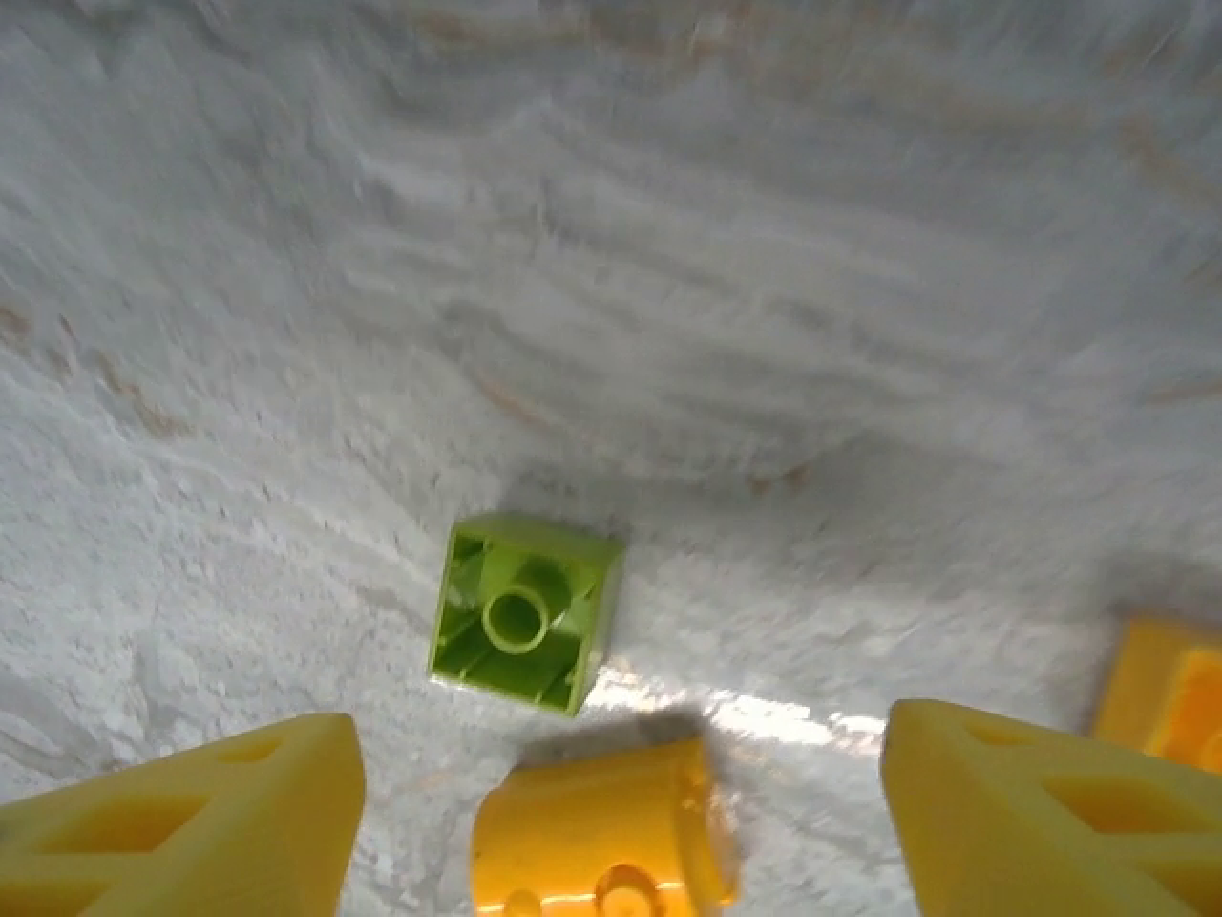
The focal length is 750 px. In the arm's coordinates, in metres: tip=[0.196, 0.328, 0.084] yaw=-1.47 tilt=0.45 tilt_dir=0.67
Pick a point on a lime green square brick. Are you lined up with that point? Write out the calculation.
Lime green square brick: pixel (526, 612)
Going straight down, the gripper lands at: (701, 604)
Error right in the picture: about -0.032 m
Error up in the picture: about 0.002 m
Picture right, in the arm's axes = (cos(yaw), sin(yaw)) = (cos(-1.47), sin(-1.47)) = (0.101, -0.995)
Picture up, in the arm's axes = (-sin(yaw), cos(yaw)) = (0.995, 0.101)
Move = error right * picture right + error up * picture up = -0.032 * (0.101, -0.995) + 0.002 * (0.995, 0.101) = (-0.001, 0.032) m
New position = tip + move = (0.196, 0.328) + (-0.001, 0.032) = (0.195, 0.360) m
Distance to move = sqrt((-0.001)^2 + 0.032^2) = 0.032 m
Lined up (within 0.02 m)? 0.032 >= 0.02, so no
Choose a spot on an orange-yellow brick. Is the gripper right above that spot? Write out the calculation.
Orange-yellow brick: pixel (592, 851)
Going straight down, the gripper lands at: (701, 604)
Error right in the picture: about -0.017 m
Error up in the picture: about -0.041 m
Picture right, in the arm's axes = (cos(yaw), sin(yaw)) = (cos(-1.47), sin(-1.47)) = (0.101, -0.995)
Picture up, in the arm's axes = (-sin(yaw), cos(yaw)) = (0.995, 0.101)
Move = error right * picture right + error up * picture up = -0.017 * (0.101, -0.995) + (-0.041) * (0.995, 0.101) = (-0.043, 0.013) m
New position = tip + move = (0.196, 0.328) + (-0.043, 0.013) = (0.153, 0.341) m
Distance to move = sqrt((-0.043)^2 + 0.013^2) = 0.045 m
Lined up (within 0.02 m)? 0.045 >= 0.02, so no
